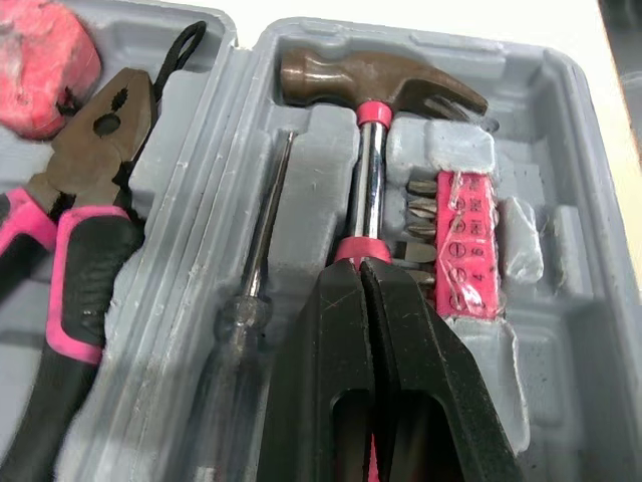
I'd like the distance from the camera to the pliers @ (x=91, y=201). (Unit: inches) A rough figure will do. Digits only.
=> 5
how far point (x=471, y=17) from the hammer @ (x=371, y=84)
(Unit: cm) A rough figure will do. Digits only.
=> 9
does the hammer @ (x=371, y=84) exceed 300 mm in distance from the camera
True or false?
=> false
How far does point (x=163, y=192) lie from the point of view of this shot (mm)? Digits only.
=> 118
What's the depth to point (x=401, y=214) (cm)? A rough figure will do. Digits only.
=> 13
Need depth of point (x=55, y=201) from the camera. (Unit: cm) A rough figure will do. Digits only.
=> 12
